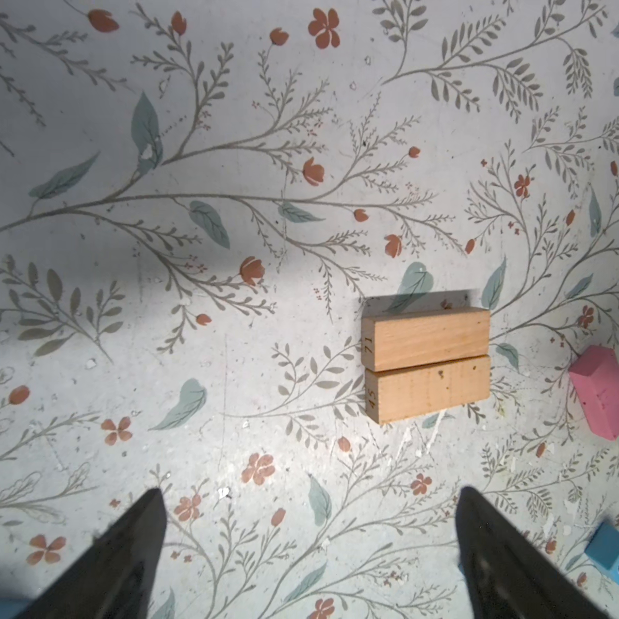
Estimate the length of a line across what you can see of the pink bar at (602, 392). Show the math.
Physical size ≈ 6.5 cm
Edges: (586, 350), (618, 435)
Apparent size = √((618 - 586)² + (435 - 350)²) = 91 px
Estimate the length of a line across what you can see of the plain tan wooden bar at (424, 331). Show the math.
Physical size ≈ 2.6 cm
Edges: (423, 312), (428, 363)
Apparent size = √((428 - 423)² + (363 - 312)²) = 51 px
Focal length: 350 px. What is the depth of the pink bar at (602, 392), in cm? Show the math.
Depth = focal length · physical size / apparent size = 350 · 6.5 / 91 = 25.0 cm
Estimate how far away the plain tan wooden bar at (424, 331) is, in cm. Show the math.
Depth = focal length · physical size / apparent size = 350 · 2.6 / 51 = 17.8 cm
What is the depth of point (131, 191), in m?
0.143
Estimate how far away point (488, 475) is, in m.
0.235
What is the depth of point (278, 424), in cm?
17.8
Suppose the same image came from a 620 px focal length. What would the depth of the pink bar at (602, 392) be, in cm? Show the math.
Depth = focal length · physical size / apparent size = 620 · 6.5 / 91 = 44.3 cm
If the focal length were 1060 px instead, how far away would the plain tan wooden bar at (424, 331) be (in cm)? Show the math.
Depth = focal length · physical size / apparent size = 1060 · 2.6 / 51 = 54.0 cm
